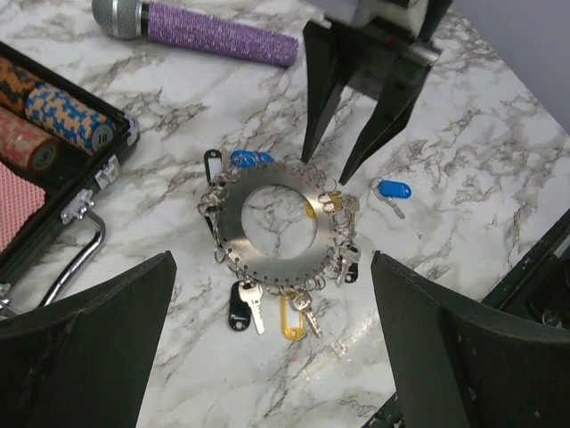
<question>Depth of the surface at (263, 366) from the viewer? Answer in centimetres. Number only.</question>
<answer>32.6</answer>
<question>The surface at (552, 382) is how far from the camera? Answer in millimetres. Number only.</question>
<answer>52</answer>
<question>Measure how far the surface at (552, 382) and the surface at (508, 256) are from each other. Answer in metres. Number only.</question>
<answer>0.487</answer>
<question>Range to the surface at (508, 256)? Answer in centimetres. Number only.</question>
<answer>46.5</answer>
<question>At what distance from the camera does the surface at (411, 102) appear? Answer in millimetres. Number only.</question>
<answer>254</answer>
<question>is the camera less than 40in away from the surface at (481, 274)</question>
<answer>yes</answer>
